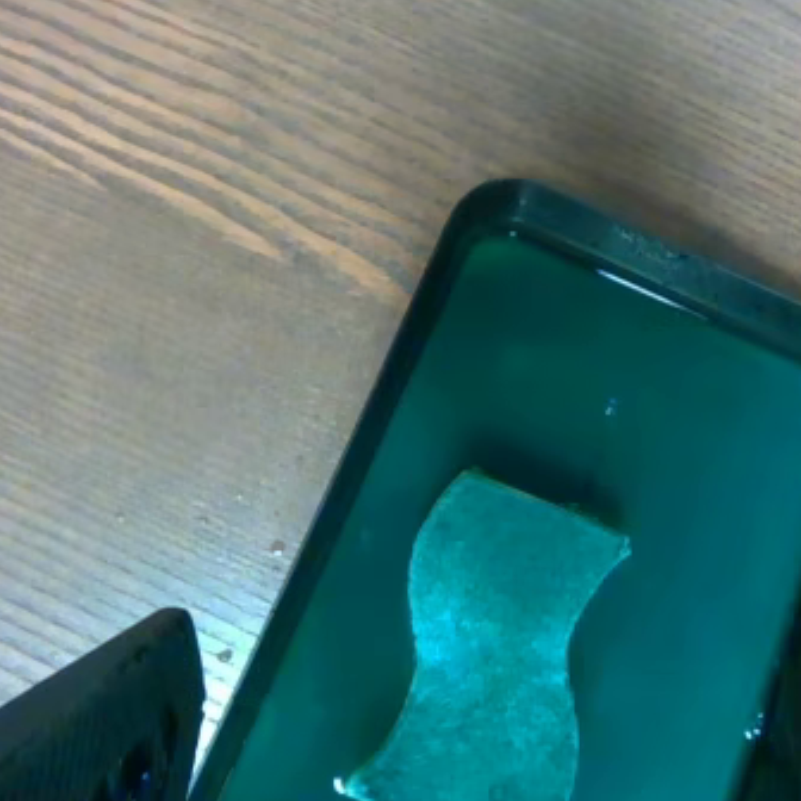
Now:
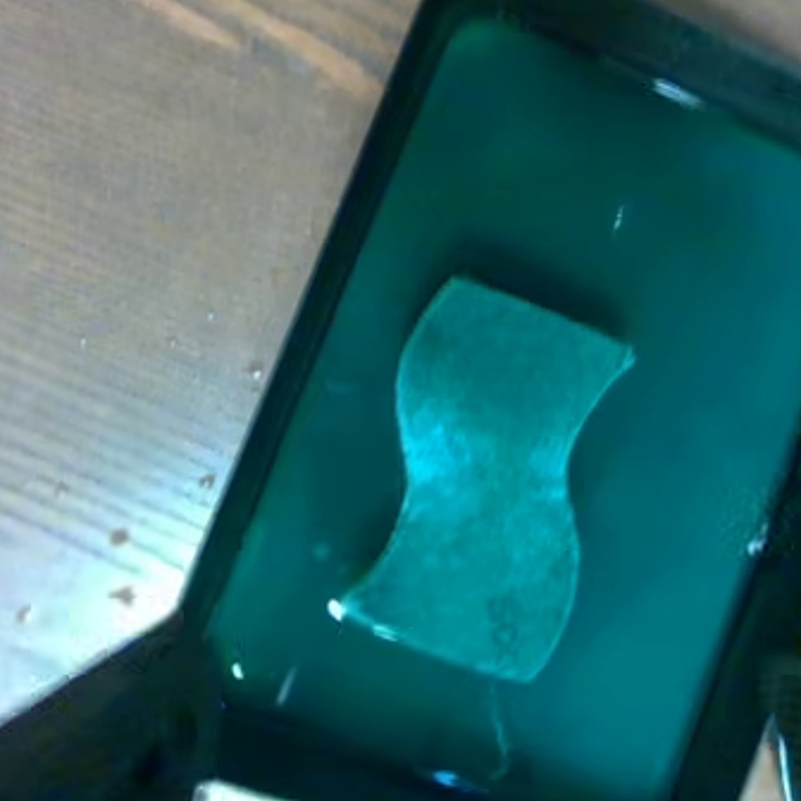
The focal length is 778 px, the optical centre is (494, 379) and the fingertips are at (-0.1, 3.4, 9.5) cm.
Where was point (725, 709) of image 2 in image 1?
out of view
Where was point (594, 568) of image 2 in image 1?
[595, 754]
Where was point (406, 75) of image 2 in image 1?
[432, 283]
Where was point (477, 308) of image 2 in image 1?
[485, 501]
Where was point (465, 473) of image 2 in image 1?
[470, 658]
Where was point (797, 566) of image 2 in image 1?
[793, 756]
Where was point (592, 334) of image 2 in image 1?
[591, 527]
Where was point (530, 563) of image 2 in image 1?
[531, 750]
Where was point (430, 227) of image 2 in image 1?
[446, 422]
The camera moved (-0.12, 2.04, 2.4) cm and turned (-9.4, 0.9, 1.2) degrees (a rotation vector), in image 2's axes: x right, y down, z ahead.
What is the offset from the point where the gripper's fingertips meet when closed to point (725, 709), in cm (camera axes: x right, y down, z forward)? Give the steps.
In image 1: out of view, so can't triangulate
Estimated depth ≈ 26.9 cm
Right of the camera = (x − centre x) × depth / focal length = (725 − 494) × 26.9 / 778 = 8.0 cm
Down from the camera = (y − centre y) × depth / focal length = (709 − 379) × 26.9 / 778 = 11.4 cm
Offset = (right, down, depth) − fingertips = (8.0, 11.4, 26.9) − (-0.1, 3.4, 9.5) = (8.1, 8.0, 17.4) cm
Between the fingers? no
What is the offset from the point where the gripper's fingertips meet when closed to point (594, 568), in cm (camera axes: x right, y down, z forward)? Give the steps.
In image 1: (595, 754)
Lens distortion: small, but the parallax is too slight for a reliable depth
Estimated depth ≈ 27.8 cm
Right of the camera = (x − centre x) × depth / focal length = (594 − 494) × 27.8 / 778 = 3.6 cm
Down from the camera = (y − centre y) × depth / focal length = (568 − 379) × 27.8 / 778 = 6.8 cm
Offset = (right, down, depth) − fingertips = (3.6, 6.8, 27.8) − (-0.1, 3.4, 9.5) = (3.7, 3.4, 18.3) cm
Between the fingers? no
